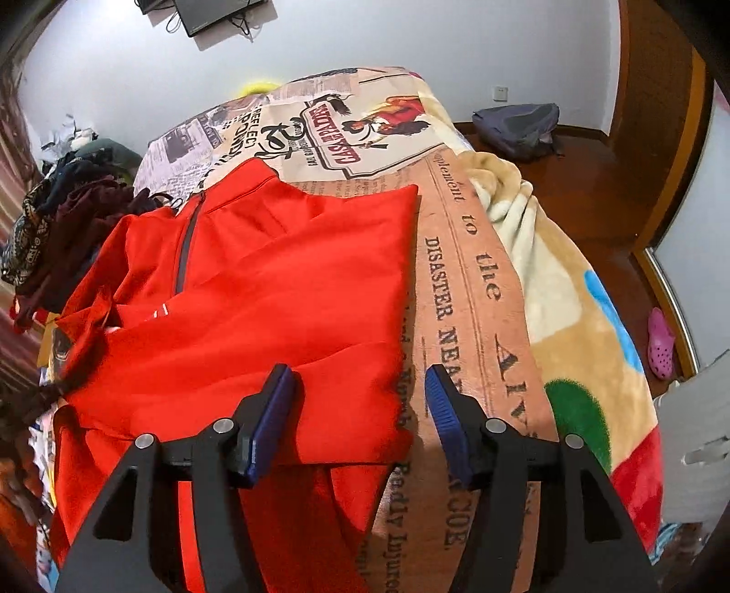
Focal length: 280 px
(1) Point to the newspaper-print blanket.
Solution: (475, 283)
(2) Tell which is farther away: the surface at (160, 133) or the surface at (189, 243).
Solution: surface at (160, 133)
(3) Who's closer to the camera, the surface at (407, 125) or the surface at (195, 98)?
Solution: surface at (407, 125)
